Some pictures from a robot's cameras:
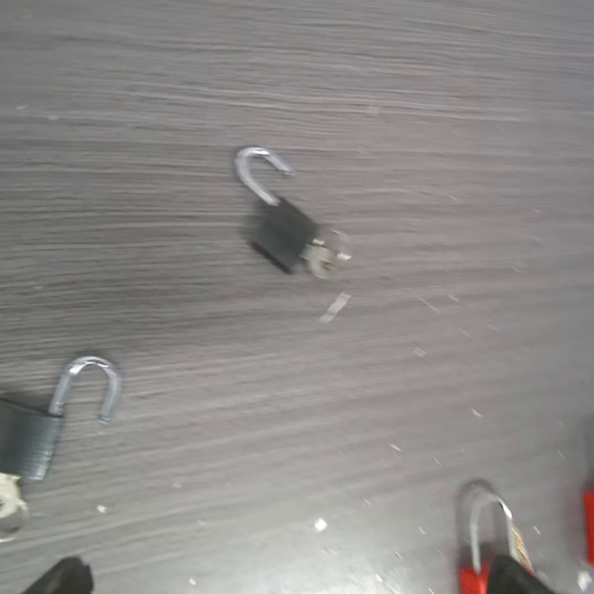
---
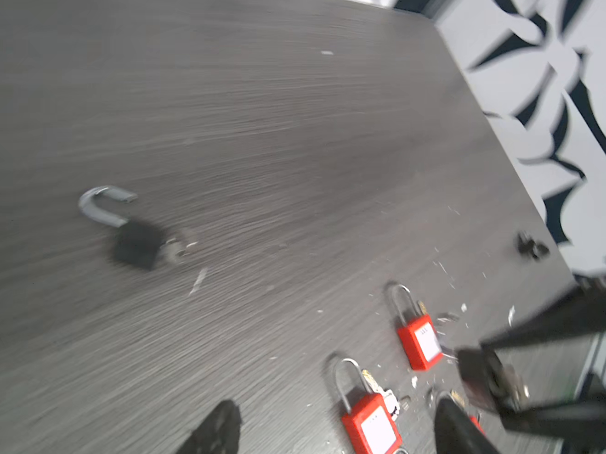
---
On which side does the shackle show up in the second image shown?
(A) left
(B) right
(B)
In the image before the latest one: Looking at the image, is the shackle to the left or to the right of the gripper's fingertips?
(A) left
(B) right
(A)
